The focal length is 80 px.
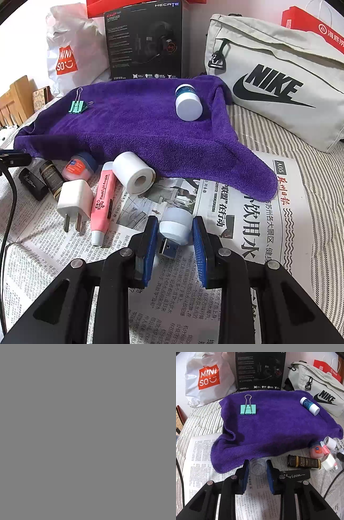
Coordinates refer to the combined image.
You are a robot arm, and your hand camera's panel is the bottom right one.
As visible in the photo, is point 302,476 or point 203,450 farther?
point 203,450

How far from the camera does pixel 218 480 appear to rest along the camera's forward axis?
11.0cm

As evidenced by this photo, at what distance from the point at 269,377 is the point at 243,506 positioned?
1.420 feet

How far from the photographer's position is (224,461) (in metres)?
0.11

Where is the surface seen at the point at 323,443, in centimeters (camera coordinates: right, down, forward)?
(16.2, 1.4, 15.3)

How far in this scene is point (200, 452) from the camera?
0.455ft

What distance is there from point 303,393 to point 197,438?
41.5 cm

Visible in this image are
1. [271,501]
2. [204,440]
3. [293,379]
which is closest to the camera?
[271,501]

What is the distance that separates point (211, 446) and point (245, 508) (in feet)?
0.46

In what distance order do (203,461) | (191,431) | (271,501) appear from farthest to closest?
(191,431) → (203,461) → (271,501)

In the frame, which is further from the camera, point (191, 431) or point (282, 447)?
point (191, 431)

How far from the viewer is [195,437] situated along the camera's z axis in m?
0.16

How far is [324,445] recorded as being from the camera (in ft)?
0.49

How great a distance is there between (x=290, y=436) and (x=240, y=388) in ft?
1.02

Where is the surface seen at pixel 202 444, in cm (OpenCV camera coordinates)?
(-13.5, 1.8, 15.0)

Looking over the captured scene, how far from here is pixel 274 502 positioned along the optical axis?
0.299 feet

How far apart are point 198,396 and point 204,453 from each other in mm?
248

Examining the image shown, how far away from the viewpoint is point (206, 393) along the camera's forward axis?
0.22 meters

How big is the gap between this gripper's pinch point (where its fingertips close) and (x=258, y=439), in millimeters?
50

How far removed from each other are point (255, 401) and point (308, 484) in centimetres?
25.6

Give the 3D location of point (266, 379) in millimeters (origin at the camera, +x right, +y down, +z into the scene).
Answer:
(32, -260, 294)

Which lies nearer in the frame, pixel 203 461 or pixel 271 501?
pixel 271 501

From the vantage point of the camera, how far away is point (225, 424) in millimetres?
143

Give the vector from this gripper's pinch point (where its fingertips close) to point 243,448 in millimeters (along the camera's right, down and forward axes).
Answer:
(-19, -25, -15)

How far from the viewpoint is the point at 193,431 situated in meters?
0.18

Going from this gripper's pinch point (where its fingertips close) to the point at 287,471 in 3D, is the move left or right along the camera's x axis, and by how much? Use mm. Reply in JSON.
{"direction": "right", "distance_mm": 50}

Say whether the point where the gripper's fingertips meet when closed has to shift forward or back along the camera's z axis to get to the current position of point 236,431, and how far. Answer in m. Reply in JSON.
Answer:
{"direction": "forward", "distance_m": 0.039}
